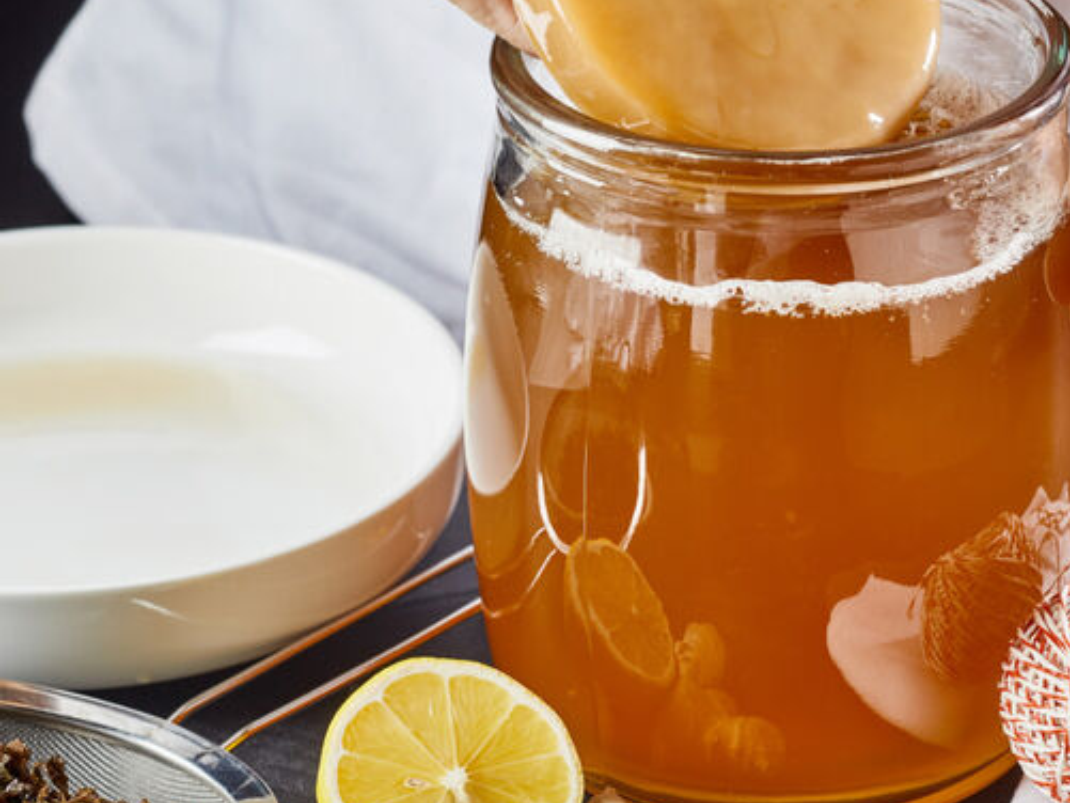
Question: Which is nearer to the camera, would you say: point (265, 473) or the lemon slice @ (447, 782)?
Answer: The lemon slice @ (447, 782).

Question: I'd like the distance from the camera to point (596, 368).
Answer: 662 millimeters.

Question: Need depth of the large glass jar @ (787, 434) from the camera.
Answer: 648 millimeters.

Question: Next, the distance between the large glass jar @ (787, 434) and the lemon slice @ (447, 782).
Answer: 117 millimeters.

